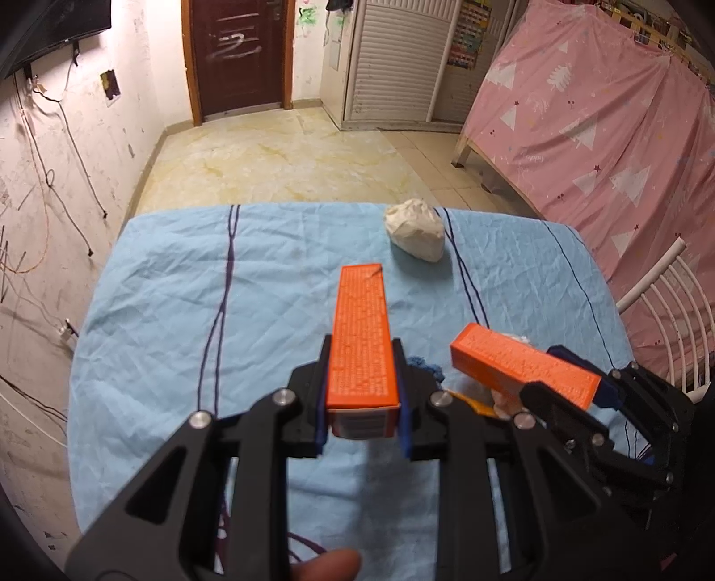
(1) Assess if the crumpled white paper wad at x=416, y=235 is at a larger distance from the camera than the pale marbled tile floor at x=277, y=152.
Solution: No.
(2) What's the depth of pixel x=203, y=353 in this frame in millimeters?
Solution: 163
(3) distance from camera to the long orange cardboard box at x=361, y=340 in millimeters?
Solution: 106
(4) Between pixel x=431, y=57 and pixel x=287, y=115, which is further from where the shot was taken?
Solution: pixel x=287, y=115
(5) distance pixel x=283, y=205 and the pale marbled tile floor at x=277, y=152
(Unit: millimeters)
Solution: 1650
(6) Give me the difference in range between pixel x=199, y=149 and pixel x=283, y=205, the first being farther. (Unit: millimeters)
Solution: 1345
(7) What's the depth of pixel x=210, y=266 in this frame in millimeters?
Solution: 200
